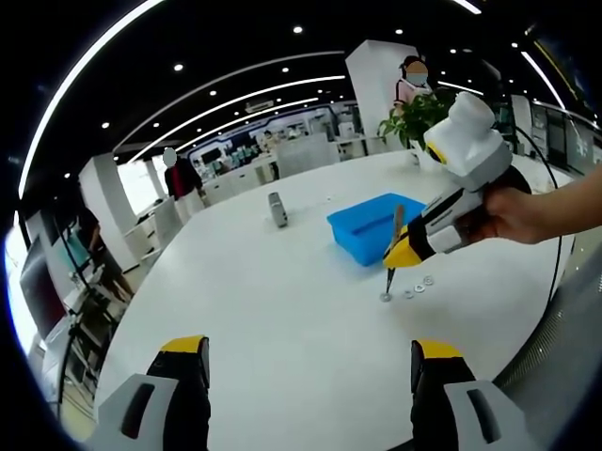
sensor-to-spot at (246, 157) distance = 4.75 m
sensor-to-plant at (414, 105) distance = 0.52 m
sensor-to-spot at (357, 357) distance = 0.19 m
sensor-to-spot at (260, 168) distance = 2.79 m
